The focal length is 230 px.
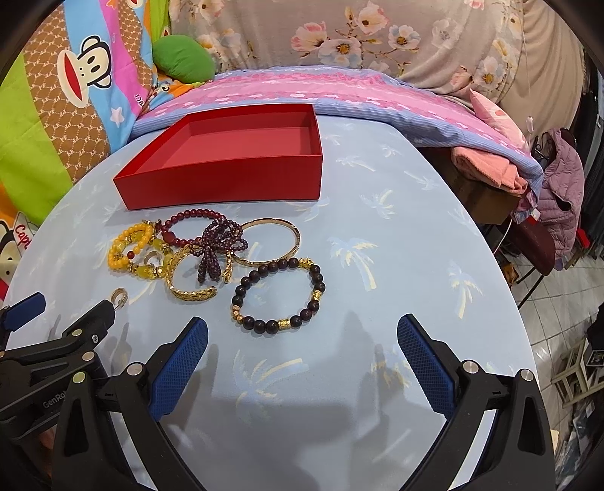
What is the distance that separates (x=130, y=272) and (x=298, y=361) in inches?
6.58

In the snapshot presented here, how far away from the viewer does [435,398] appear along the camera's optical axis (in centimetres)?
6.5

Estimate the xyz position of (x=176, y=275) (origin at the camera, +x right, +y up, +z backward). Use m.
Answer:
(-0.104, -0.017, -0.172)

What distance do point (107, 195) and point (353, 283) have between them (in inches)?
14.68

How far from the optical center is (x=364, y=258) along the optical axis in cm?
18.5

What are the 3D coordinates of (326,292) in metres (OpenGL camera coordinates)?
(0.016, -0.027, -0.164)

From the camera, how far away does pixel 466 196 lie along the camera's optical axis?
50.9 centimetres

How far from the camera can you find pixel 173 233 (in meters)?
0.197

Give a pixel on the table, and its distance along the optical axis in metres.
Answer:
(415, 226), 0.212 metres

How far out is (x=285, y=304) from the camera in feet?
0.518

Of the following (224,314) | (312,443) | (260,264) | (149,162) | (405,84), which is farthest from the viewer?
(405,84)

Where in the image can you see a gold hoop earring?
(120, 296)

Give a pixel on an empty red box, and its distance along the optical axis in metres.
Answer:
[226, 177], 0.208 metres

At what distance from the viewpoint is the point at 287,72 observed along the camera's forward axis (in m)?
0.829

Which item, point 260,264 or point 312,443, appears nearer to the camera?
point 312,443

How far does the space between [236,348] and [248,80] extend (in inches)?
37.80

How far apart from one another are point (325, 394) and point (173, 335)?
108mm

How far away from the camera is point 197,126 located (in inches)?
14.34

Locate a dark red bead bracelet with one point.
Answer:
(188, 217)

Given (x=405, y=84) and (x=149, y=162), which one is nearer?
(x=149, y=162)

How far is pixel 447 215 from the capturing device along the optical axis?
0.227 metres
